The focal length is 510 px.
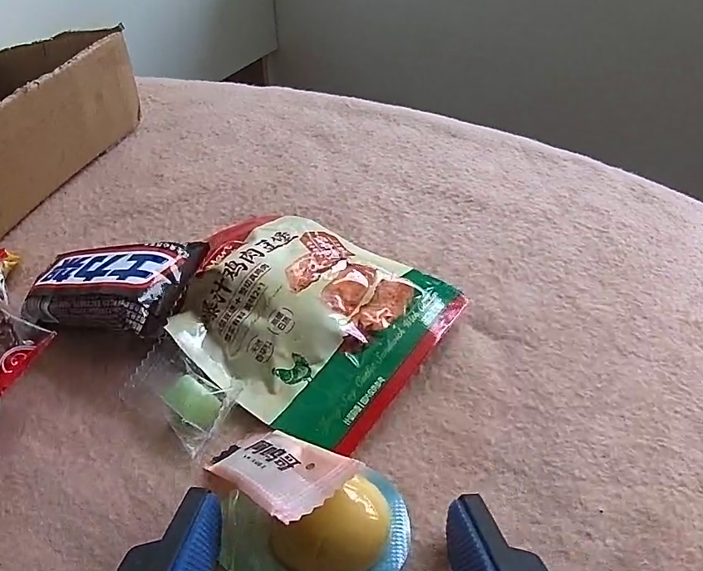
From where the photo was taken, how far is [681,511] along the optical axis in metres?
0.116

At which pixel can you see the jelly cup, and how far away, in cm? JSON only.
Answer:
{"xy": [326, 541], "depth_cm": 10.1}

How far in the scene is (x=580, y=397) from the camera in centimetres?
14.5

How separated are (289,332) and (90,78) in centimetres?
18.8

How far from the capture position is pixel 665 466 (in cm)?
12.7

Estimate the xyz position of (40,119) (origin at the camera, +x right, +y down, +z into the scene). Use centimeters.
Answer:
(-14.7, -8.7, 20.6)

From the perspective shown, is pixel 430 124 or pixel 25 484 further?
pixel 430 124

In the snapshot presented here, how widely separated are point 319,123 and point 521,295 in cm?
15.2

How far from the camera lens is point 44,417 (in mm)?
137

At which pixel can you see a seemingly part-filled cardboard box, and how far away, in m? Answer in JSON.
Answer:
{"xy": [10, 136], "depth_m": 0.192}

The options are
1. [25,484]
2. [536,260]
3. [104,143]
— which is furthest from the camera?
[104,143]

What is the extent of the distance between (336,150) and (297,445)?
168 millimetres

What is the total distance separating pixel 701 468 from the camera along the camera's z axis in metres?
0.125

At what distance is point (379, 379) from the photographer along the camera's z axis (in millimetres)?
142

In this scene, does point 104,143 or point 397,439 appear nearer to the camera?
point 397,439

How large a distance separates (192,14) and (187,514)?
649 millimetres

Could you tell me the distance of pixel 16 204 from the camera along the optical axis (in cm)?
21.0

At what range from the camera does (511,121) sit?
68.6 cm

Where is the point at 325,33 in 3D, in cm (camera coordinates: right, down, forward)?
(-3.5, -39.0, 71.7)
